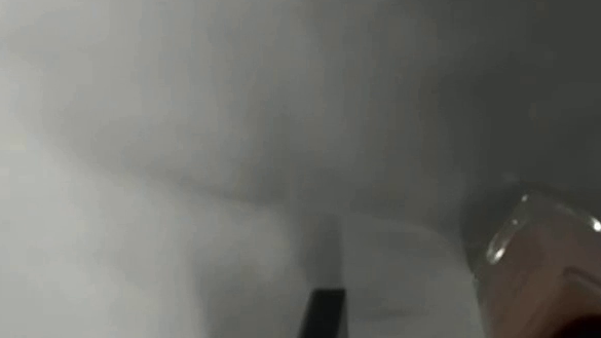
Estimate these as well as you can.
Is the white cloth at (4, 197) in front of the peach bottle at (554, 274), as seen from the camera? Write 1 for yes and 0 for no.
0
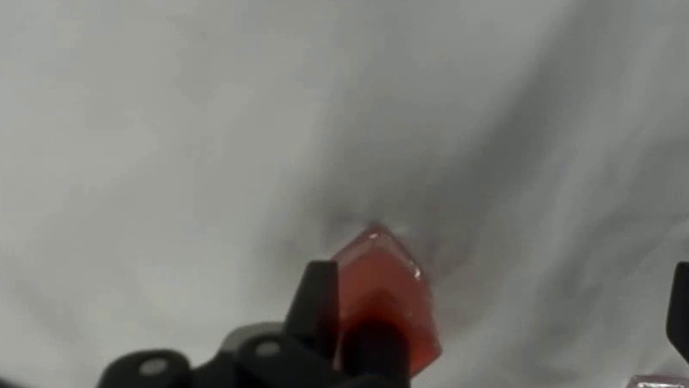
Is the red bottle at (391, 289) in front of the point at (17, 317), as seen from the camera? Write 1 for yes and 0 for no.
1
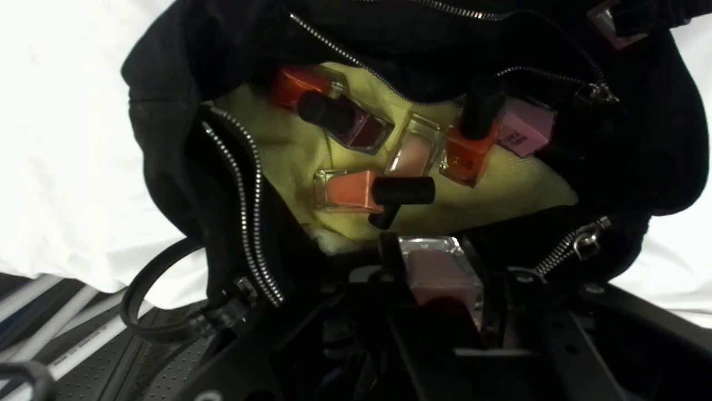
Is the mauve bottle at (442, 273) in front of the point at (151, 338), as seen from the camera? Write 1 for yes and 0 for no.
1
